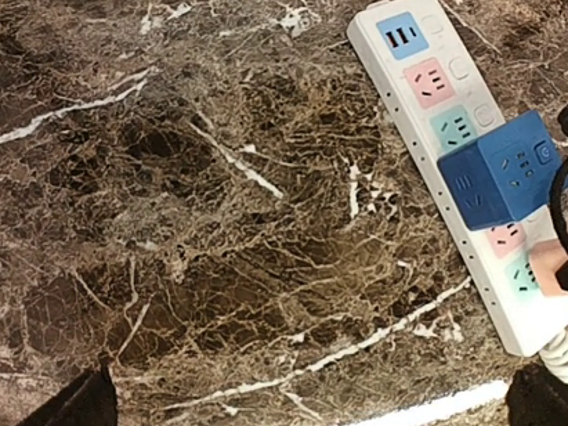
If this image loads line by line from the bottom up, which of the blue cube at (499, 177) or the white strip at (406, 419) appears on screen first?
=> the white strip
Taking horizontal pixel position as a number rising toward the right, does the blue cube at (499, 177) score lower than the white strip?
=> no
If something struck the white strip on its right as seen in the photo, would the white strip move toward the edge or the middle of the frame?
=> the middle
In standard image coordinates, where y grows downward, which of the blue cube at (499, 177) or the white strip has the smaller y value?
=> the blue cube
